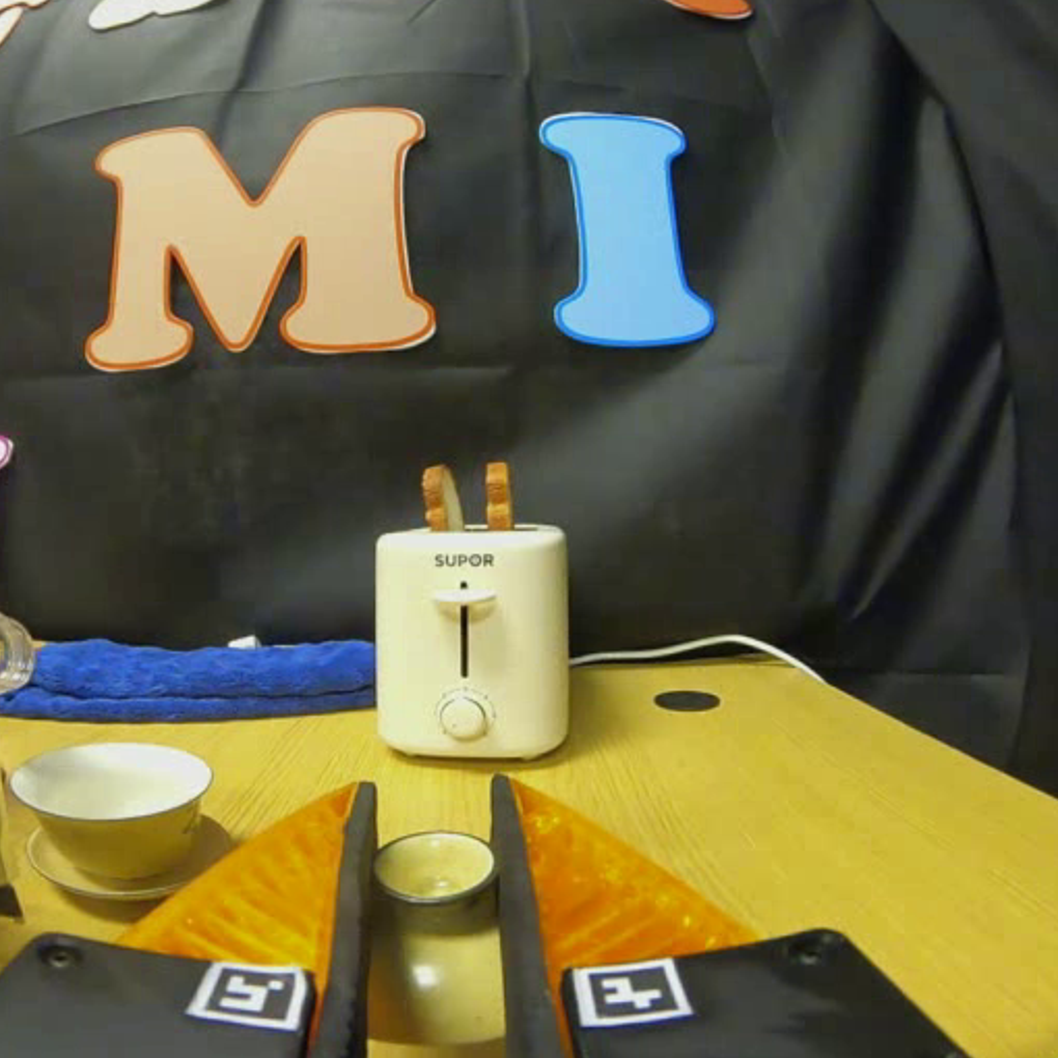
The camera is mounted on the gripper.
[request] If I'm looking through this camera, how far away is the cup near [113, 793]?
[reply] about 24.8 centimetres
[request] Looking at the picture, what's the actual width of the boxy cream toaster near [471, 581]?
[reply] about 12.6 centimetres
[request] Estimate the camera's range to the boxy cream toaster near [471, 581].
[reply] about 41.0 centimetres
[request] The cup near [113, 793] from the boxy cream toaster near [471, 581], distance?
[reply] about 25.1 centimetres
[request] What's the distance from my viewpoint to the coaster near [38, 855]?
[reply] about 22.0 centimetres
